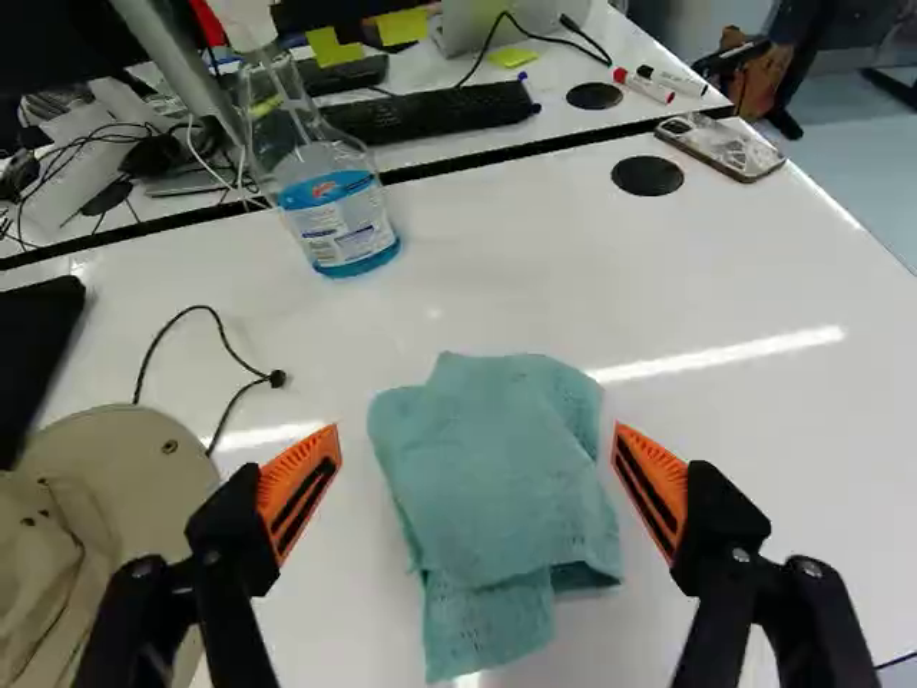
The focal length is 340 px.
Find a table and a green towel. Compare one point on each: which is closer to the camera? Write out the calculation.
Table: at (747, 472), depth: about 26.1 cm
Green towel: at (496, 472), depth: about 21.4 cm
Comparison: 21.4 < 26.1
Answer: green towel
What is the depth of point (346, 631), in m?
0.229
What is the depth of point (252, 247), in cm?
44.6
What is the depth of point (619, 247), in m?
0.395
